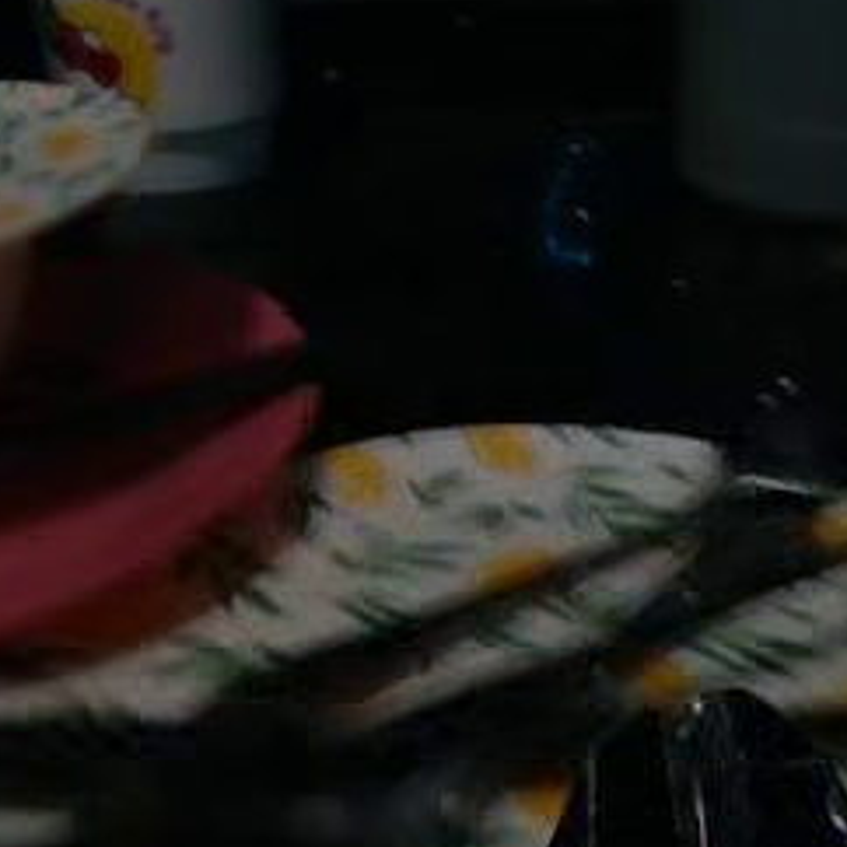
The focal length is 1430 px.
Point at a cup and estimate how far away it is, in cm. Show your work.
Location: (155, 15)
Opposite edges: (52, 63), (279, 51)
Apparent size = sqrt((279 - 52)^2 + (63 - 51)^2) = 227 px
True size: about 7.6 cm
Distance = focal length * true size / apparent size = 1430 * 7.6 / 227 = 47.9 cm
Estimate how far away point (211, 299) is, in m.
0.38
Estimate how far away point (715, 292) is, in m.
0.43
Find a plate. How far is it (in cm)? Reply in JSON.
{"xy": [428, 516], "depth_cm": 31.1}
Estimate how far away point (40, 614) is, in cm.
25.5
